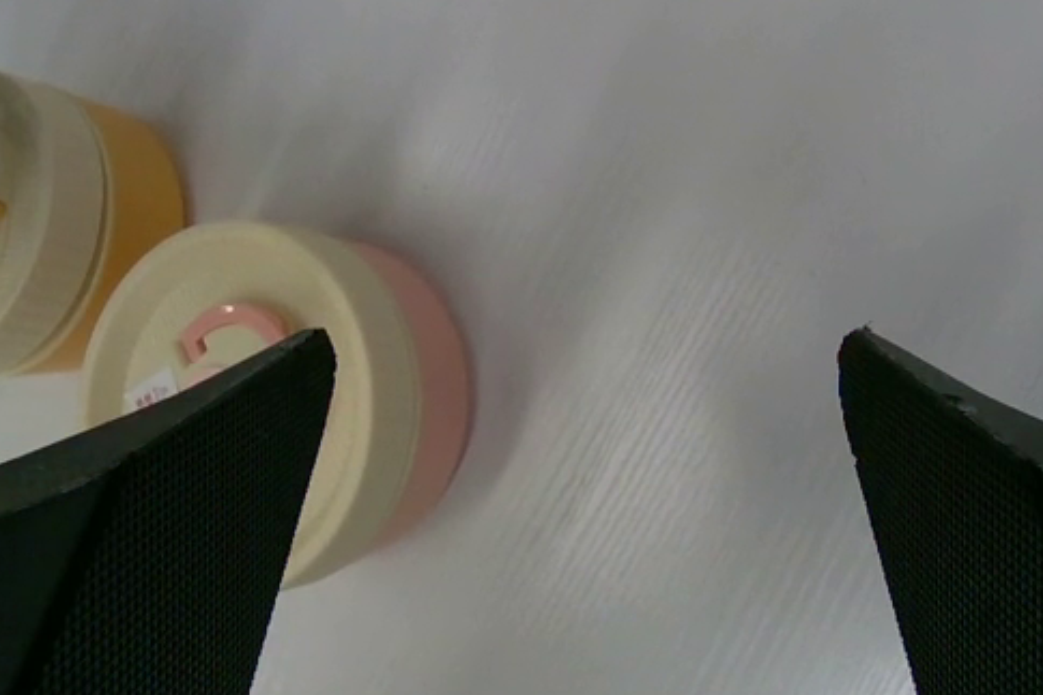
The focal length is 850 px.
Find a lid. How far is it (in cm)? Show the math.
Pixel: (7, 151)
Edges: (9, 78), (9, 371)
Size in pixels = 371 - 78 = 293 px
True size ≈ 10.6 cm
Depth = focal length * true size / size in pixels = 850 * 10.6 / 293 = 30.8 cm
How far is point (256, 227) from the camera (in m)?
0.260
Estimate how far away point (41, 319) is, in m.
0.288
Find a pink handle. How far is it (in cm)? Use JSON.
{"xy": [237, 313], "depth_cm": 25.5}
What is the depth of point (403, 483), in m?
0.249
